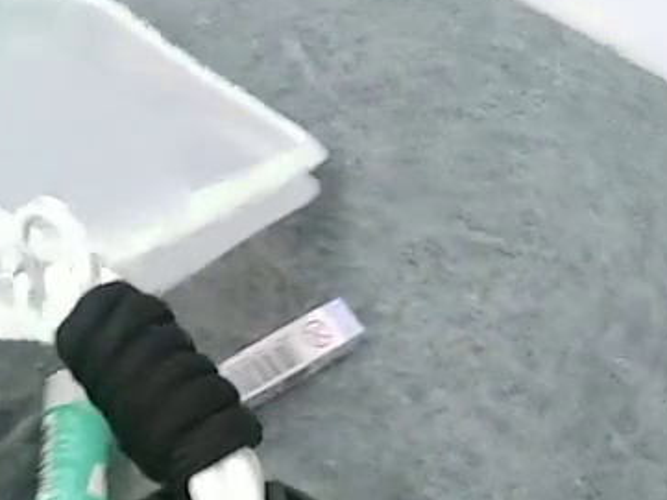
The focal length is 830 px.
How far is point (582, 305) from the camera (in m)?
0.315
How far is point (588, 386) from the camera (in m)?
0.298
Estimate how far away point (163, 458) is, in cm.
12.8
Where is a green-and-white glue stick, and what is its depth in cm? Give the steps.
Location: (76, 434)
Endpoints: (39, 473), (105, 479)
Size in pixels = √((105 - 39)² + (479 - 473)²) = 66 px
Physical size ≈ 2.0 cm
Distance from the camera = focal length · physical size / size in pixels = 830 · 2.0 / 66 = 25.2 cm
